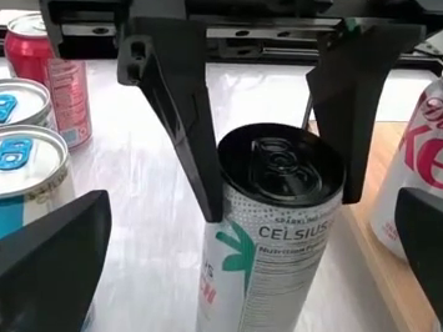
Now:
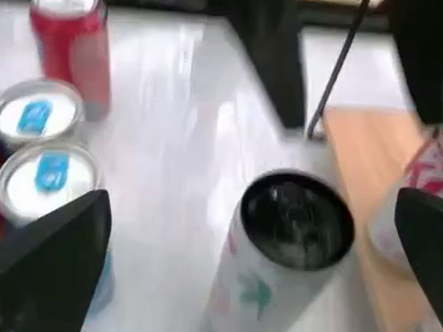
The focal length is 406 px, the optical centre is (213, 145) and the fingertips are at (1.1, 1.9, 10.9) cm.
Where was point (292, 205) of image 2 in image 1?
[275, 151]
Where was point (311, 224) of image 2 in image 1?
[296, 165]
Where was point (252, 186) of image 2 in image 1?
[230, 139]
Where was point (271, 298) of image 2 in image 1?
[256, 253]
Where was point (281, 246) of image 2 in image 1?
[266, 192]
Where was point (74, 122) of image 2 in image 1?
[42, 113]
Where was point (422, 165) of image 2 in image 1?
[415, 130]
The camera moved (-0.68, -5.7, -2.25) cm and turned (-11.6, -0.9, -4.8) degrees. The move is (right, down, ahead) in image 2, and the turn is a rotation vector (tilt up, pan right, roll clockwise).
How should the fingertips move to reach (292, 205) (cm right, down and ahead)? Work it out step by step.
In image 1: (275, 151)
Lens distortion: small
Without the rotation = (275, 151) rotated by (11.6, 0.9, 4.8) degrees = (285, 74)
Disparity in y = 74 - 205 = -131 px
Pixels from centre = 74 - 145 = -71 px
Depth = (focal length * move down - pixels from centre * move ahead) / disparity = (406 * (-5.7) - (-71) * (-2.25)) / (-131) = (-2314.2 - 159.75) / (-131) = -2473.95 / (-131) = 18.9 cm
Right of the camera = (x - centre x) * depth / focal length = (292 - 213) * 18.9 / 406 = 3.7 cm
Down from the camera = (y - centre y) * depth / focal length = (205 - 145) * 18.9 / 406 = 2.8 cm
From the fingertips = (right, down, depth) - fingertips = (3.7, 2.8, 18.9) - (1.1, 1.9, 10.9) = (2.6, 0.9, 8.0) cm
If I closed now, would that point be between the fingertips? no
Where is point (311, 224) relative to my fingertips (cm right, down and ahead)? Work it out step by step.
In image 1: (296, 165)
Lens distortion: small
Without the rotation = (296, 165) rotated by (11.6, 0.9, 4.8) degrees = (305, 90)
Disparity in y = 90 - 224 = -134 px
Pixels from centre = 90 - 145 = -55 px
Depth = (focal length * move down - pixels from centre * move ahead) / disparity = (406 * (-5.7) - (-55) * (-2.25)) / (-134) = (-2314.2 - 123.75) / (-134) = -2437.95 / (-134) = 18.2 cm
Right of the camera = (x - centre x) * depth / focal length = (311 - 213) * 18.2 / 406 = 4.4 cm
Down from the camera = (y - centre y) * depth / focal length = (224 - 145) * 18.2 / 406 = 3.5 cm
From the fingertips = (right, down, depth) - fingertips = (4.4, 3.5, 18.2) - (1.1, 1.9, 10.9) = (3.3, 1.6, 7.3) cm
If I closed now, would that point be between the fingertips? no
